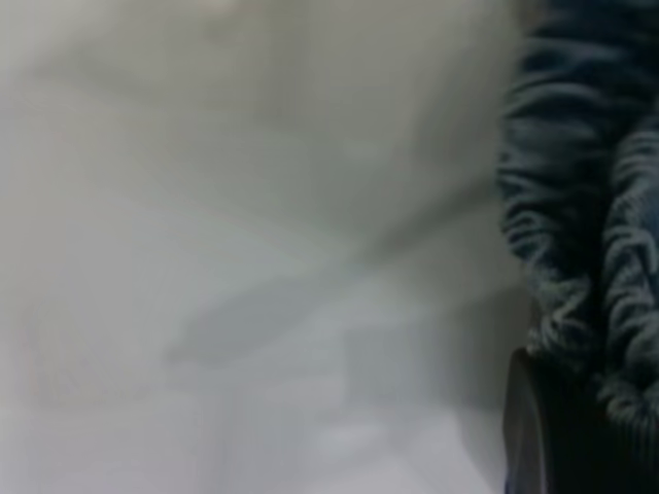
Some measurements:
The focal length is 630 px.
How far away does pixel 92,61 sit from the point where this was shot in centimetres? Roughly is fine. 10
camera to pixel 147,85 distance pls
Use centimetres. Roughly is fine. 10
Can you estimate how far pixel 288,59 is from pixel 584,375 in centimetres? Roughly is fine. 8
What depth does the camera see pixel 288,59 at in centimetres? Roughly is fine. 11
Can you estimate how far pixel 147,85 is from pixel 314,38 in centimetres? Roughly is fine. 3
